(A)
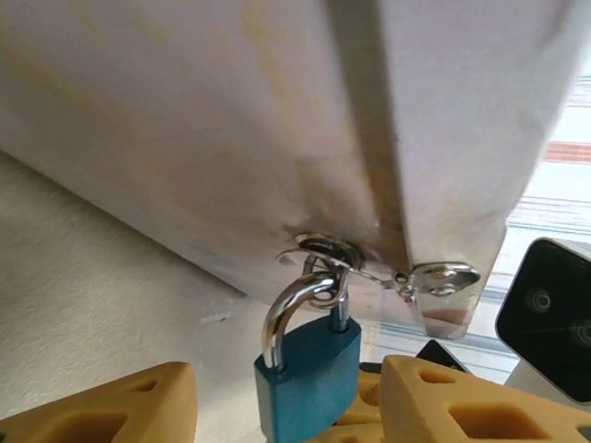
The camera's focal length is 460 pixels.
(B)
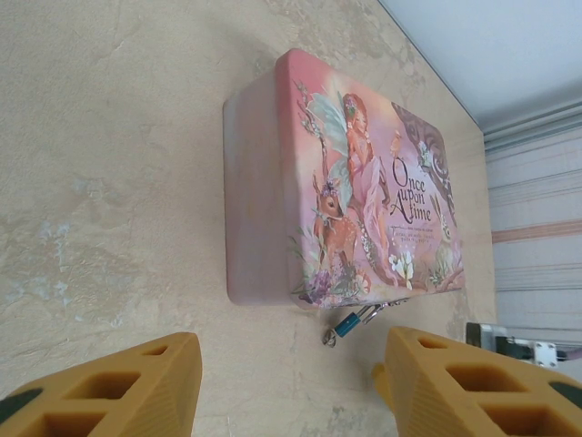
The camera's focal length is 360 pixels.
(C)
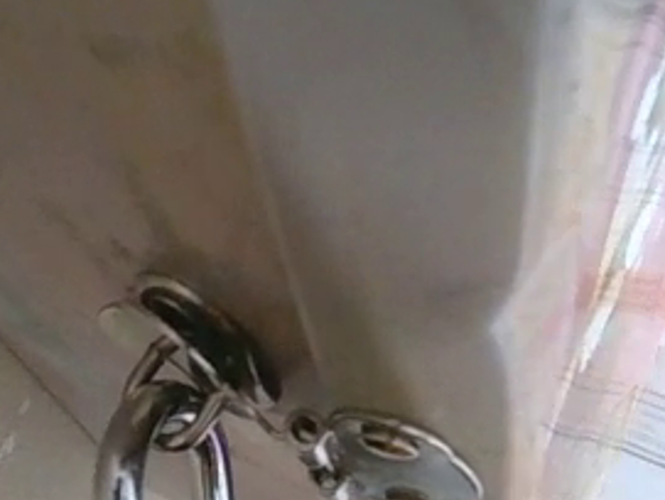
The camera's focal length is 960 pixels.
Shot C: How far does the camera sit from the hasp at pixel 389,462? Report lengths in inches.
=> approx. 3.2 inches
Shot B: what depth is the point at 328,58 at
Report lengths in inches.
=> approx. 16.7 inches
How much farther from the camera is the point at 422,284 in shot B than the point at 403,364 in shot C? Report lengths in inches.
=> 9.2 inches
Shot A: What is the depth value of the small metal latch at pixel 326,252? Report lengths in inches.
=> approx. 3.7 inches
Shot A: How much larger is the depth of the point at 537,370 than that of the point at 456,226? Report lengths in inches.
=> approx. 3.2 inches
